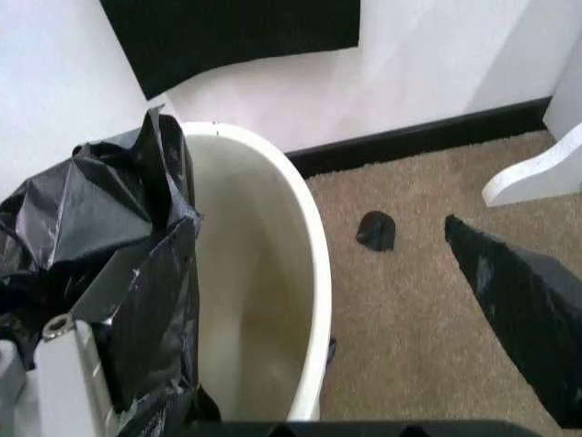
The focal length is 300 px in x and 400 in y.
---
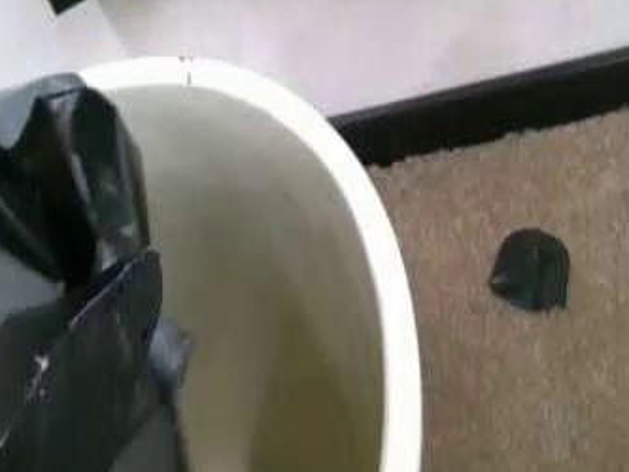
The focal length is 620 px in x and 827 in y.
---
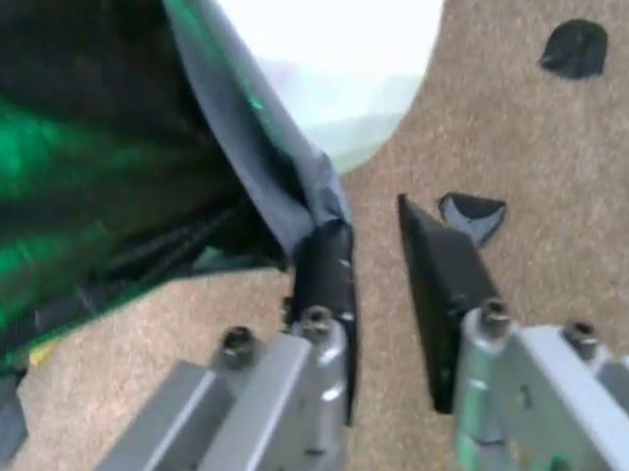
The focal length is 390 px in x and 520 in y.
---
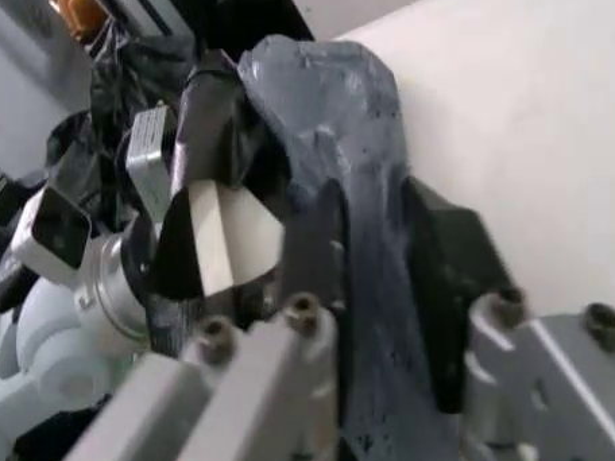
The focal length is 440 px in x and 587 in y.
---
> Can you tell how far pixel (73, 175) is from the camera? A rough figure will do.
Approximately 1040 mm
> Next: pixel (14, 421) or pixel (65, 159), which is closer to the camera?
Pixel (14, 421)
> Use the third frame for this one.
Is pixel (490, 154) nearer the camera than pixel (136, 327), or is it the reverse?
Pixel (490, 154)
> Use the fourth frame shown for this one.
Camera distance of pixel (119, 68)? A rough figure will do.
Approximately 1011 mm
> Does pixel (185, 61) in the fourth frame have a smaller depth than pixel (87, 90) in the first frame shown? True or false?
False
